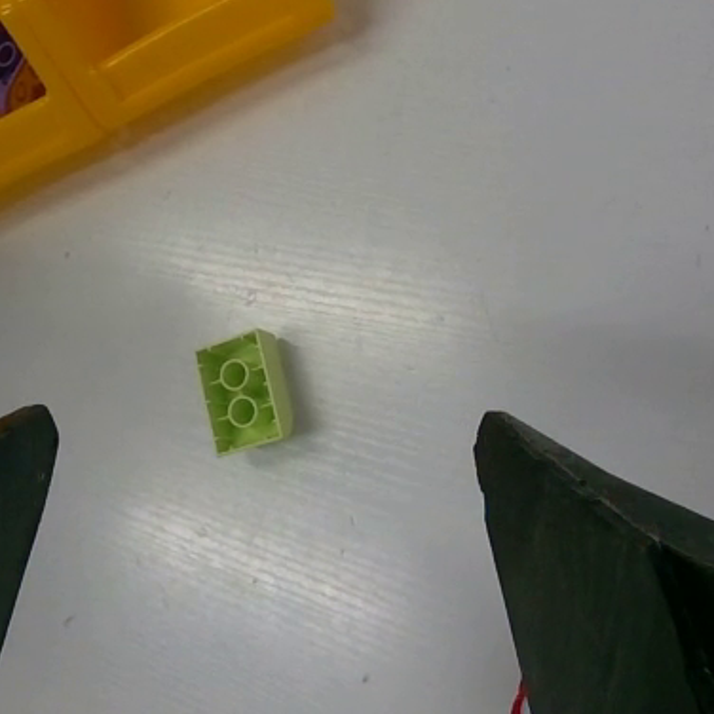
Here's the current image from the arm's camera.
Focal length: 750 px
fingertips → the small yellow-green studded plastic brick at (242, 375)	17cm
